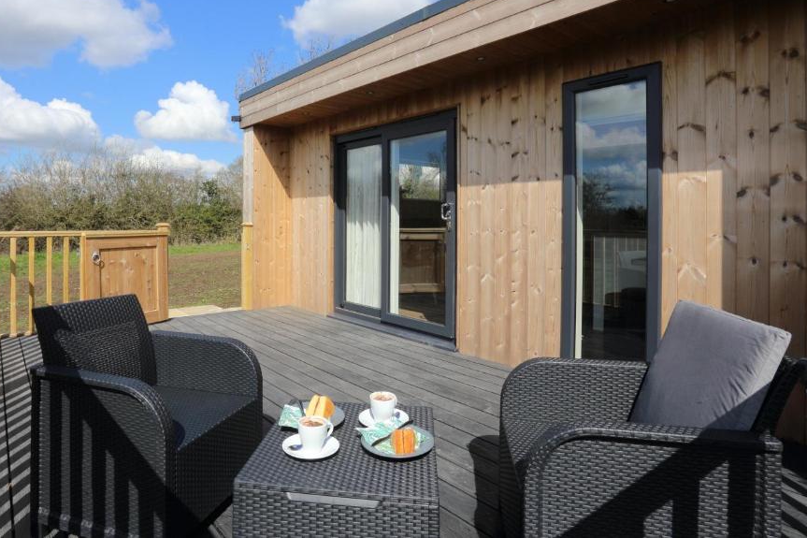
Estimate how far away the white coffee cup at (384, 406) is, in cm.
159.8
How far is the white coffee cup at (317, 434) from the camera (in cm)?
141.1
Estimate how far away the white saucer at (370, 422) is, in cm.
163.1
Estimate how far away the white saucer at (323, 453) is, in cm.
141.2
